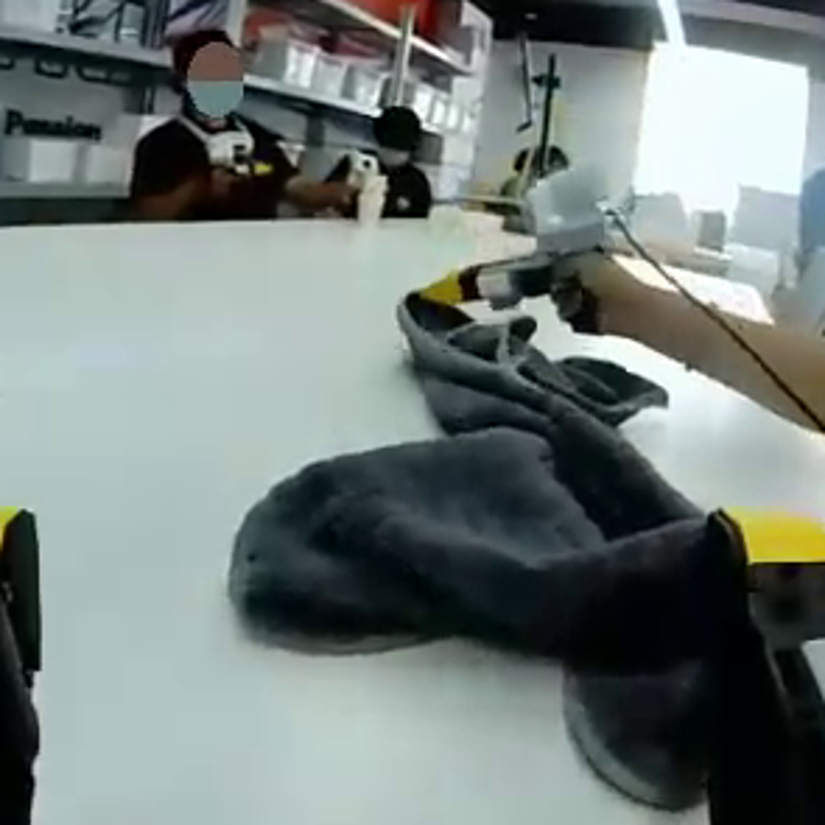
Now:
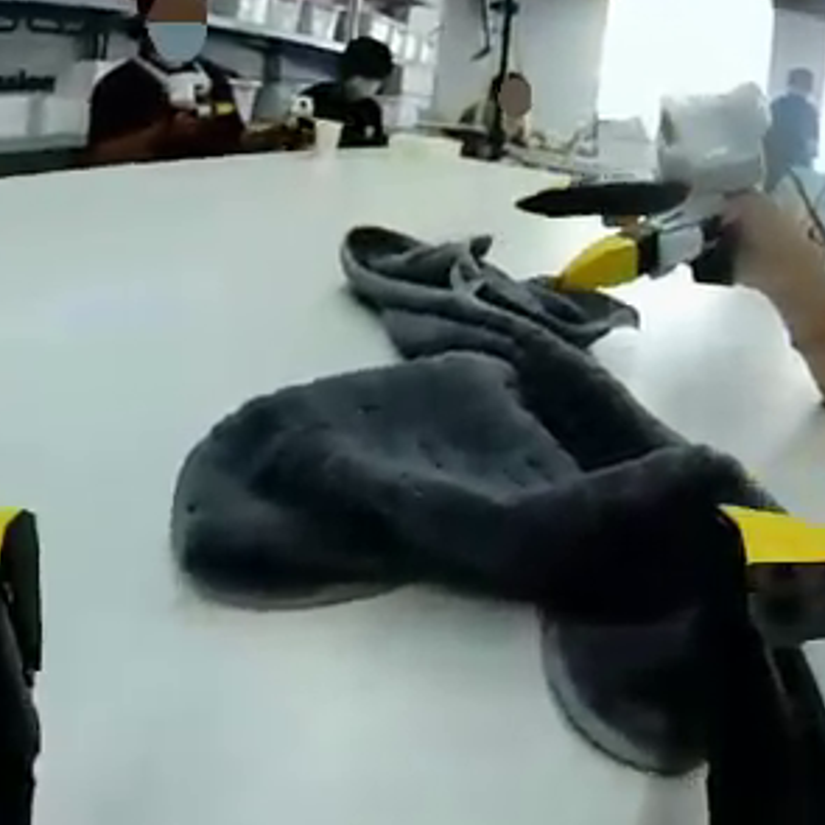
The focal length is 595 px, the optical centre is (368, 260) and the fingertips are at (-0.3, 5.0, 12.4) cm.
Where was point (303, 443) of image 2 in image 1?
[357, 508]
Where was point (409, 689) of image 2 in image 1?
[441, 730]
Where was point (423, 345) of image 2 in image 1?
[462, 421]
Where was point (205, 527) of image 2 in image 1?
[264, 575]
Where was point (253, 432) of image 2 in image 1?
[311, 494]
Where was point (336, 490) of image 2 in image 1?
[388, 553]
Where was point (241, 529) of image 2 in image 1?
[298, 579]
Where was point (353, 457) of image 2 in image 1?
[403, 522]
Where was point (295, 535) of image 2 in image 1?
[347, 586]
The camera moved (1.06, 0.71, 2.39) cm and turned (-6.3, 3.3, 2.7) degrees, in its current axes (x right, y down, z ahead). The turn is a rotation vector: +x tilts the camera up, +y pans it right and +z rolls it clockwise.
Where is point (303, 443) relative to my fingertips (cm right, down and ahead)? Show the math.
Match in image 1: (357, 508)
Lens distortion: too large to triangulate
Depth by eye: about 21.1 cm
Right of the camera: about -2.4 cm
Down from the camera: about 6.7 cm
Offset = (right, down, depth) - fingertips = (-2.4, 6.7, 21.1) - (-0.3, 5.0, 12.4) = (-2.1, 1.7, 8.7) cm
Between the fingers? no
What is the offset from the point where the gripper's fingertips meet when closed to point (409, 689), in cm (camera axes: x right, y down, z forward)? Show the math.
Match in image 1: (441, 730)
Lens distortion: too large to triangulate
Depth by eye: about 15.4 cm
Right of the camera: about 1.3 cm
Down from the camera: about 13.8 cm
Offset = (right, down, depth) - fingertips = (1.3, 13.8, 15.4) - (-0.3, 5.0, 12.4) = (1.6, 8.8, 3.0) cm
Between the fingers? no
